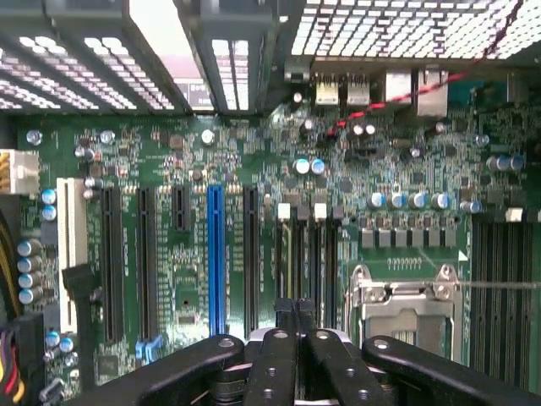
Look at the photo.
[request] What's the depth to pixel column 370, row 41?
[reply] approximately 148 mm
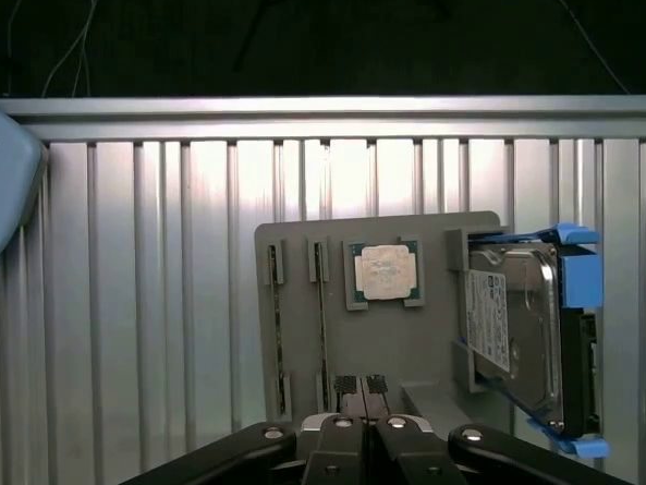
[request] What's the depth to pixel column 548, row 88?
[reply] approximately 1210 mm
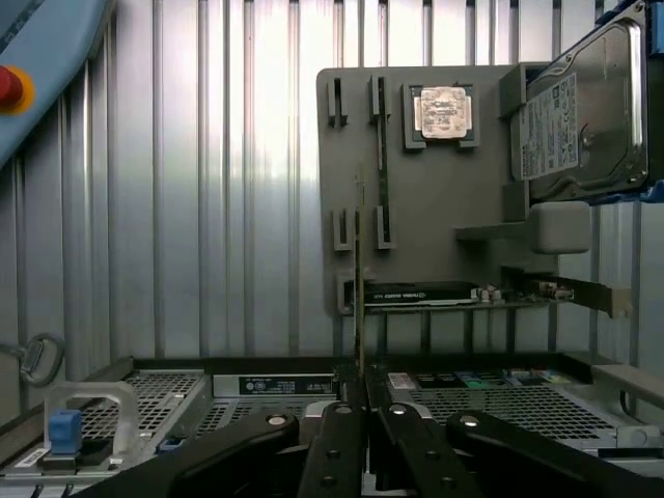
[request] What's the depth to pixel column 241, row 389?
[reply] approximately 345 mm
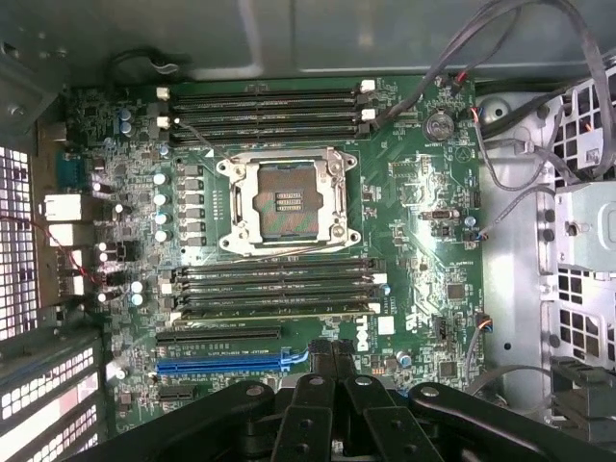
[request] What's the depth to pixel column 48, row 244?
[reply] approximately 249 mm
